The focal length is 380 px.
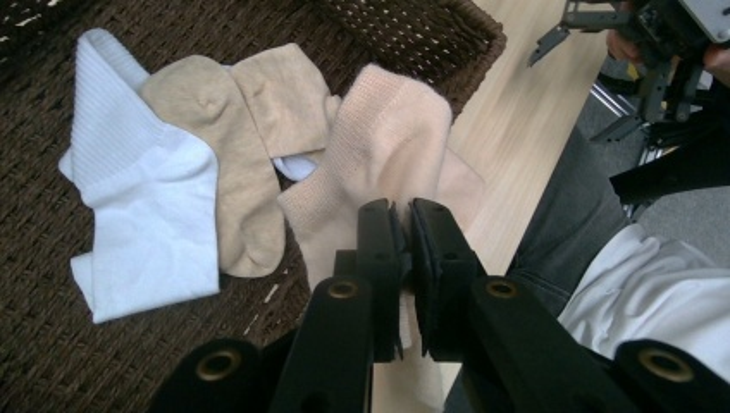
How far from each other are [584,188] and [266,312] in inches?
16.55

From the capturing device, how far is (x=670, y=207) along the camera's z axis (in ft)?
4.391

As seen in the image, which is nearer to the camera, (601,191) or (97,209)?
(97,209)

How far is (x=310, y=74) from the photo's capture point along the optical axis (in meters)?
0.287

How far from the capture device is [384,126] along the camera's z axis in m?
0.125

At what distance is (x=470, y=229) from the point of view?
1.189ft

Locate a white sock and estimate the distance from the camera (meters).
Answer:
[143,197], 0.259 meters

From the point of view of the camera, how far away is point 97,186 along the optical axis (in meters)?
0.245

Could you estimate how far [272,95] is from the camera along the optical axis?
11.38 inches

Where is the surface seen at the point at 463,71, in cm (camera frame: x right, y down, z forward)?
(6.9, -9.5, 26.1)

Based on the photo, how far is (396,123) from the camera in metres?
0.126

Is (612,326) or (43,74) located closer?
(43,74)

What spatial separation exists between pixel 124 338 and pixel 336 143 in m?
0.230

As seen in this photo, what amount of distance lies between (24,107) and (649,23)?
0.468m

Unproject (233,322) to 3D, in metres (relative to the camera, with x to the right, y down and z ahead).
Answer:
(-0.100, 0.088, 0.283)

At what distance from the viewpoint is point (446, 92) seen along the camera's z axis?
0.267 meters

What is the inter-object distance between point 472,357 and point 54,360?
11.58 inches

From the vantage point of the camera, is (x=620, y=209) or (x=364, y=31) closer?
(x=364, y=31)
